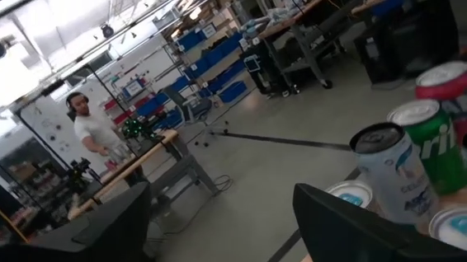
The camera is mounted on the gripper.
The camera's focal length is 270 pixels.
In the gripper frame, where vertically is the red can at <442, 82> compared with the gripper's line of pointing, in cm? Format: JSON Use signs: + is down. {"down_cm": -2.0}
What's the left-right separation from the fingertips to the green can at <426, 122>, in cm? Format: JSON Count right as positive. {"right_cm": 25.5}
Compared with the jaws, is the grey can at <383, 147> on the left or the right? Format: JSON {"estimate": "right"}
